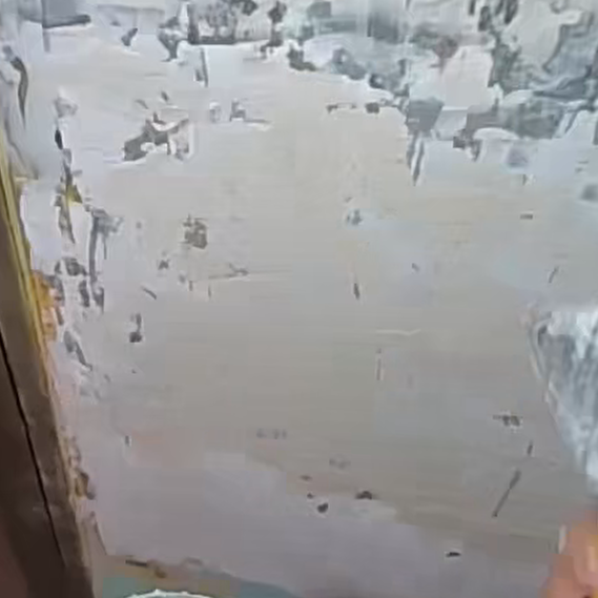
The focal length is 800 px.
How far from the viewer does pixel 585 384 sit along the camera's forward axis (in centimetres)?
32.6

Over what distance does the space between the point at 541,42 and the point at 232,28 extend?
14.9 centimetres

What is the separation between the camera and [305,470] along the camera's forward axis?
731mm

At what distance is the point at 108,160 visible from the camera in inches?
19.14

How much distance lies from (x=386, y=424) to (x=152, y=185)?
28.7 cm

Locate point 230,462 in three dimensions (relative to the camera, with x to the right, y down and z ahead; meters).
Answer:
(-0.066, 0.155, 0.745)

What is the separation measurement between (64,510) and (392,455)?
1.387ft

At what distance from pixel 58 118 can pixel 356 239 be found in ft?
0.647

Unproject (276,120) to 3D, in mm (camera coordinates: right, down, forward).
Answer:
(-14, -99, 454)

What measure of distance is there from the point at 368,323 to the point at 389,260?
65 millimetres

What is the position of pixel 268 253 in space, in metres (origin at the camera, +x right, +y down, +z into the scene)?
(-0.022, -0.029, 0.536)

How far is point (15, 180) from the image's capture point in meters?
0.508

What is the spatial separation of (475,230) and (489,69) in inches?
4.20

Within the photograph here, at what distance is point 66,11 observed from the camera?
41.7 cm

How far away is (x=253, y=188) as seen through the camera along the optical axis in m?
0.494

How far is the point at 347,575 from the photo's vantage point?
895 millimetres

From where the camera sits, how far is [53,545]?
987 mm

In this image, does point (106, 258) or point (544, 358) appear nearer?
point (544, 358)

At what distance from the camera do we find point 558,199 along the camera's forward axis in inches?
18.51
